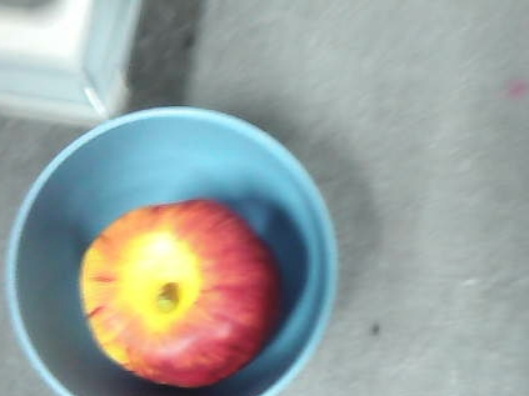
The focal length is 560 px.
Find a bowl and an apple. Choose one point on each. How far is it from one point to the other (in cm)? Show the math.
Bowl: at (171, 154), depth ≈ 23.9 cm
Apple: at (180, 280), depth ≈ 19.8 cm
Offset across the image ≈ 5.5 cm
Depth offset = 23.9 − 19.8 = 4.1 cm
Straight-line distance = √(offset across the image² + depth offset²) = √(5.5² + 4.1²) = 6.9 cm
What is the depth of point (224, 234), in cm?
20.2
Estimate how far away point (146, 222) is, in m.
0.201
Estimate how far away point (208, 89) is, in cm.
27.2
